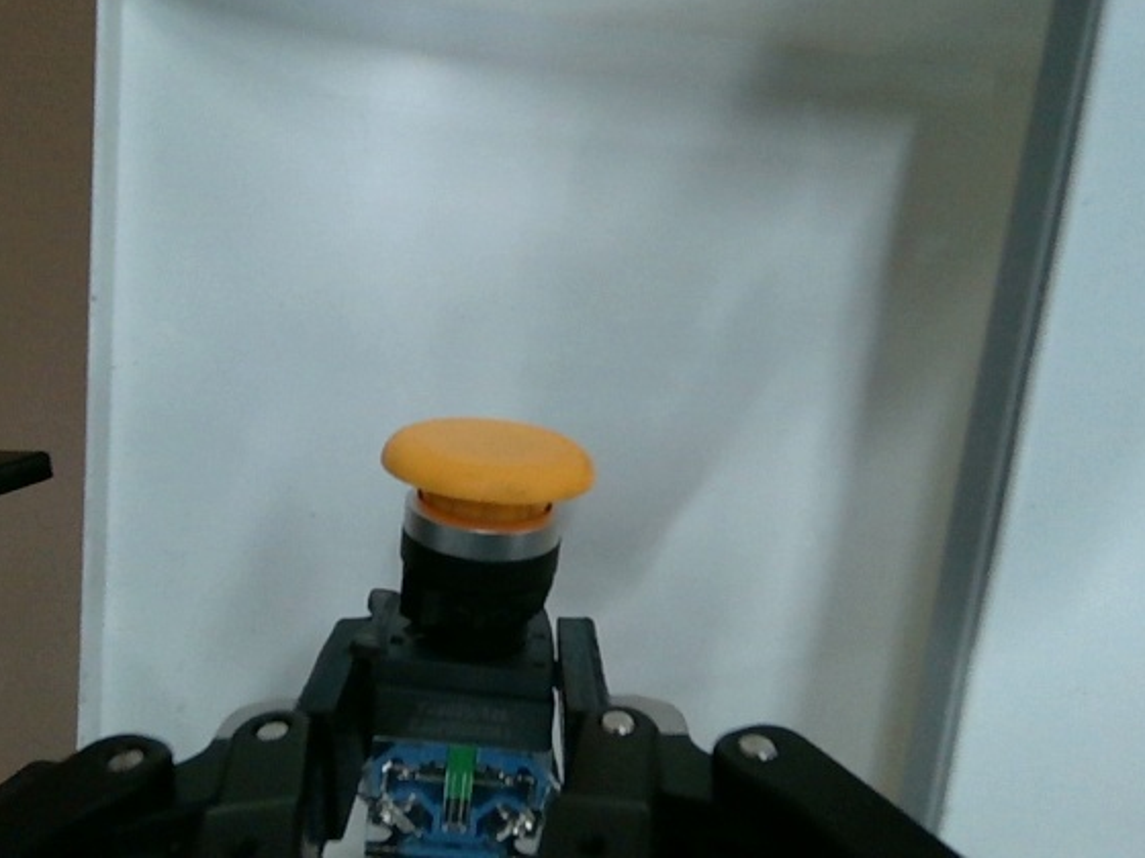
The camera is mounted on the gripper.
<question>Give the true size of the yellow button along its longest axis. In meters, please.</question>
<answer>approx. 0.037 metres</answer>
